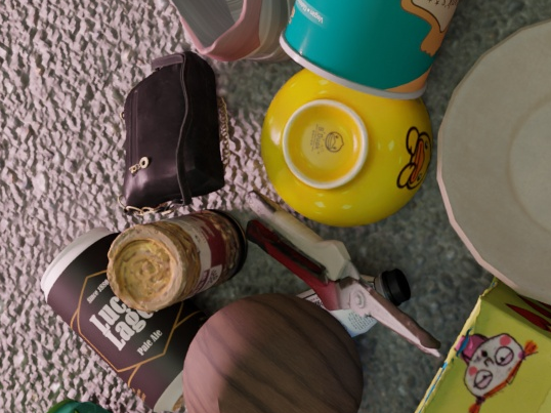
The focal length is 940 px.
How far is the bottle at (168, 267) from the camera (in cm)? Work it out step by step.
Edges: (108, 283), (243, 230)
Physical span ~ 9.8 cm
Span in pixels = sqrt((243 - 108)**2 + (283 - 230)**2) = 145 px
Distance from the camera = focal length * physical span / span in pixels = 940 * 9.8 / 145 = 63.5 cm
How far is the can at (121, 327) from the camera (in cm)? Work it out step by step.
Edges: (48, 265), (183, 404)
Physical span ~ 13.7 cm
Span in pixels = sqrt((183 - 48)**2 + (404 - 265)**2) = 194 px
Distance from the camera = focal length * physical span / span in pixels = 940 * 13.7 / 194 = 66.4 cm
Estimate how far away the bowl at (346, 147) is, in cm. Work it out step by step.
Edges: (259, 147), (433, 147)
Physical span ~ 11.5 cm
Span in pixels = 433 - 259 = 174 px
Distance from the camera = focal length * physical span / span in pixels = 940 * 11.5 / 174 = 62.1 cm
